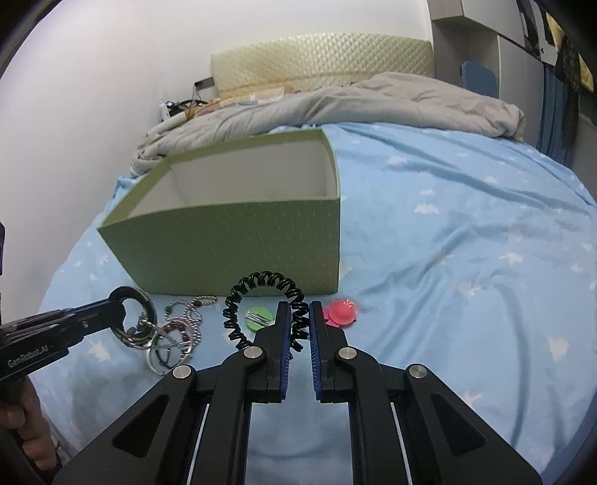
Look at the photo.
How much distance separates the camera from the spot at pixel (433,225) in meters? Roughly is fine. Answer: 0.26
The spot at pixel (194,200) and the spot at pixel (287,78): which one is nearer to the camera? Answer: spot at pixel (194,200)
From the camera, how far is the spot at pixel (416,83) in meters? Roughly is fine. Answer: 0.81
